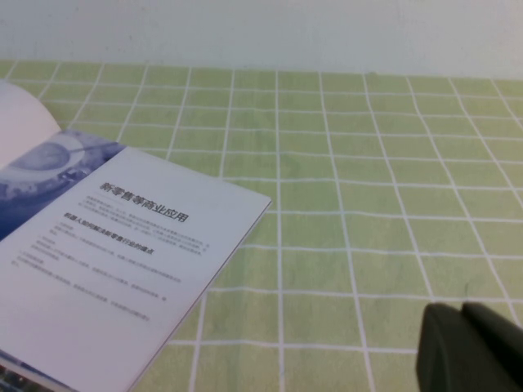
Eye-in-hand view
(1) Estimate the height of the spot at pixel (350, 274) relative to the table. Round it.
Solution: It's 0 cm up.
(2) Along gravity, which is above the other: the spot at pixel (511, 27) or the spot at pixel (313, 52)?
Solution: It's the spot at pixel (511, 27).
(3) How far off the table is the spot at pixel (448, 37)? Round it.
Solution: Its height is 5 cm.
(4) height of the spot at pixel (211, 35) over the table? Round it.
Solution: Its height is 4 cm.
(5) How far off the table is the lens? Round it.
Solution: It's 24 cm up.
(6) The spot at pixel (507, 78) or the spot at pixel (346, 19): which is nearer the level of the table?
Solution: It's the spot at pixel (507, 78).
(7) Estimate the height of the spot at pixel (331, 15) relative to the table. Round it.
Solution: Its height is 7 cm.
